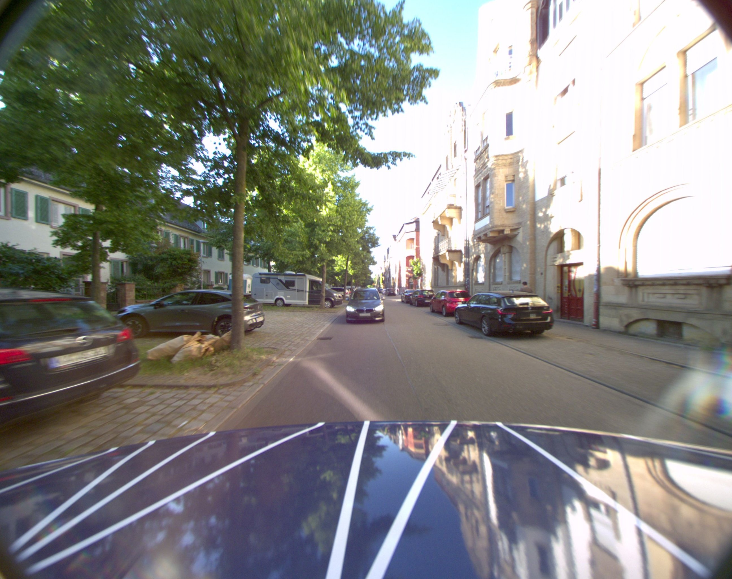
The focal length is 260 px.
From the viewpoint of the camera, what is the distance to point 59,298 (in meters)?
10.9

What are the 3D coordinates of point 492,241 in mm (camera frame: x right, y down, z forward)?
(7065, -2911, 14585)

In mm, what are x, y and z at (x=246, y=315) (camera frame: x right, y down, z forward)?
(-3583, 689, 7623)

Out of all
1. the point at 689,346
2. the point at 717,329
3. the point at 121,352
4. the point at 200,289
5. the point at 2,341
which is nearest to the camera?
the point at 2,341

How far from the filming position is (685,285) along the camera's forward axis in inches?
245

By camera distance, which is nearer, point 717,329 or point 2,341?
point 2,341

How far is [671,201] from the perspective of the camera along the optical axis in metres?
6.63

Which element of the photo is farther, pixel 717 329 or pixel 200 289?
pixel 200 289

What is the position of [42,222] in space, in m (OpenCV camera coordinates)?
(-16.13, -3.44, 12.75)

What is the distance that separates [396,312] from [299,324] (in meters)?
7.14

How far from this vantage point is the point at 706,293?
5864 mm

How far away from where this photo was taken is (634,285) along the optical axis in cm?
739

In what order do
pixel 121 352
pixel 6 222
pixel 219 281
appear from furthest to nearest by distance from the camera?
1. pixel 219 281
2. pixel 6 222
3. pixel 121 352

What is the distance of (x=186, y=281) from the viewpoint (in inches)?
670

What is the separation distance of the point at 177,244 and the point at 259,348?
20366 millimetres

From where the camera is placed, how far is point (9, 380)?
2288 mm

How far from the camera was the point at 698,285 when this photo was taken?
5.96m

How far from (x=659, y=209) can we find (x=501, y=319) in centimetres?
500

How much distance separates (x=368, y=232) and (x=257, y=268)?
60.7ft

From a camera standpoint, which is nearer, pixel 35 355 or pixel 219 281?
pixel 35 355

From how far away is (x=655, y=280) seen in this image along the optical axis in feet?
23.6

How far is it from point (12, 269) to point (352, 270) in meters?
32.7

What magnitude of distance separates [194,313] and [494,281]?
49.9ft
